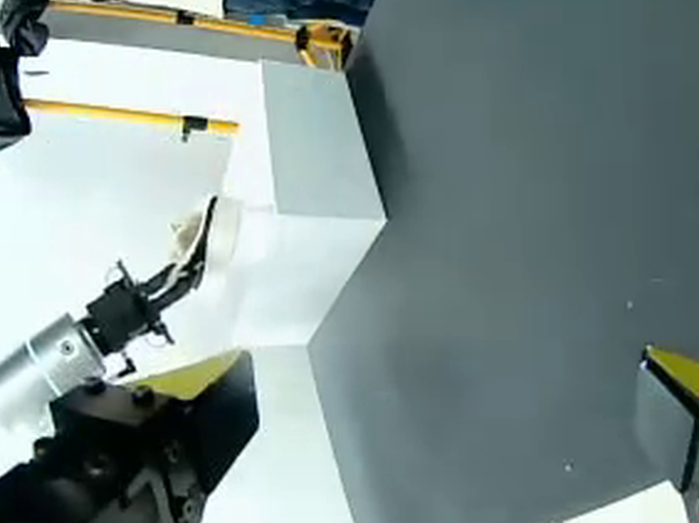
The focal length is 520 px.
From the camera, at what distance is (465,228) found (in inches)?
19.43

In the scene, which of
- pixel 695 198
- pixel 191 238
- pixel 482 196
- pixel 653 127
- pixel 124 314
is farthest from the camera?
pixel 191 238

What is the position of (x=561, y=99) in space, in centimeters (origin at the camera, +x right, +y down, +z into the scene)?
(16.5, -12.6, 36.9)

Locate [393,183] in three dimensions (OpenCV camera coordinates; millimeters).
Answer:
(54, -95, 629)

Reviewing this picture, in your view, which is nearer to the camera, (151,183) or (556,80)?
(556,80)

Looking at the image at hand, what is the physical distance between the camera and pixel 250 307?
2.526ft

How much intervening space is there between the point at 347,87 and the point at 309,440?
49.17 inches

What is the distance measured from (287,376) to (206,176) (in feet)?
2.92

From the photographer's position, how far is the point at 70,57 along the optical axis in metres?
2.06

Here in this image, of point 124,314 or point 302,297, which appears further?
point 302,297

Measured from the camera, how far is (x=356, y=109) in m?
0.74

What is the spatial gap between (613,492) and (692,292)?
16.5 cm

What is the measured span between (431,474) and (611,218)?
0.37 m

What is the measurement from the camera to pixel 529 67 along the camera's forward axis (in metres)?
0.40

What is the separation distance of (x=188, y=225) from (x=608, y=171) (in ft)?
1.85

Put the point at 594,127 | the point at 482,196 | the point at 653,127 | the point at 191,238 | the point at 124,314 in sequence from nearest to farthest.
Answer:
the point at 653,127 → the point at 594,127 → the point at 482,196 → the point at 124,314 → the point at 191,238

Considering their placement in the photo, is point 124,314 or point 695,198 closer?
point 695,198

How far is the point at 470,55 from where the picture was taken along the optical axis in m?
0.48

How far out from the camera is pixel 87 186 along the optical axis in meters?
1.87

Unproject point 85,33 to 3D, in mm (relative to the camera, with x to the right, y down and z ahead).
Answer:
(-1336, -1017, 2114)

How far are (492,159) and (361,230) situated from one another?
23.7cm

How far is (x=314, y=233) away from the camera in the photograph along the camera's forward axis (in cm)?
63.5

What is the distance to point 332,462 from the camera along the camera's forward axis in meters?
1.64
